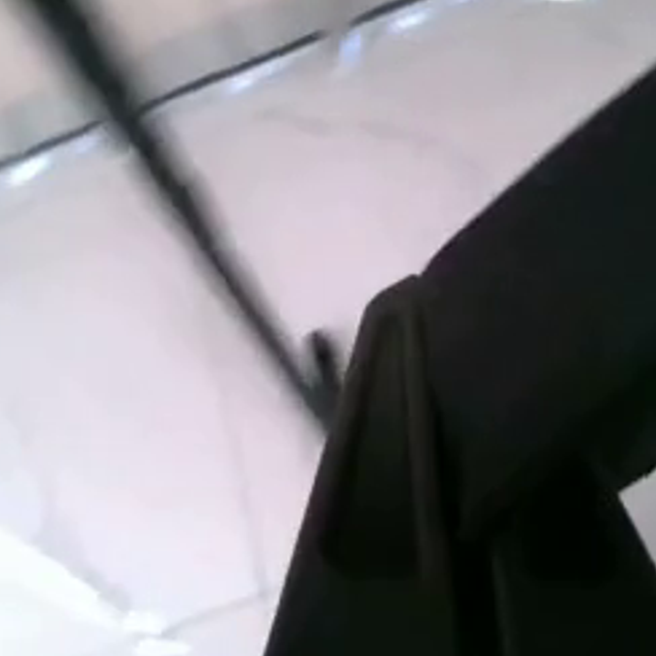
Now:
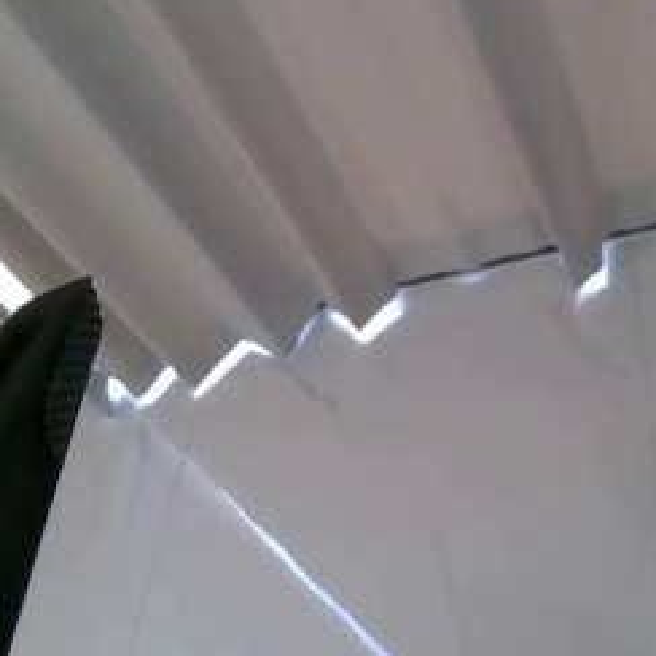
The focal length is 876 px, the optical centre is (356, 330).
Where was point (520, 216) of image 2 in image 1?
[55, 90]
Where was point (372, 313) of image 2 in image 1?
out of view
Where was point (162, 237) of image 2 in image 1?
out of view
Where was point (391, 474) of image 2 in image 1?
out of view
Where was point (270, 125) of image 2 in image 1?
out of view
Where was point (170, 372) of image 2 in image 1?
out of view
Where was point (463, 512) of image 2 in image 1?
[36, 378]
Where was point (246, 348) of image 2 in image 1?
out of view
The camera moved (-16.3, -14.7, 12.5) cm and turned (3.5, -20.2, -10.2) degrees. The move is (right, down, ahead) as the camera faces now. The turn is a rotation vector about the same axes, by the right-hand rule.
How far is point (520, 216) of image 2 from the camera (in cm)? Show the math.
Same point in image 1: (55, 90)
Lens distortion: small
Without the rotation = (55, 90) rotated by (-3.5, 20.2, 10.2) degrees = (415, 137)
Parallax in x = 415 - 520 = -105 px
Pixels from centre = 415 - 356 = 59 px
Depth = (focal length · move right - pixels from centre · move ahead) / parallax = (876 · (-16.3) - 59 · 12.5) / (-105) = (-14278.8 - 737.5) / (-105) = -15016.3 / (-105) = 143.0 cm
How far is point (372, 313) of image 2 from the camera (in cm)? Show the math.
Same point in image 1: out of view, so can't triangulate
Depth by eye ≈ 154.3 cm
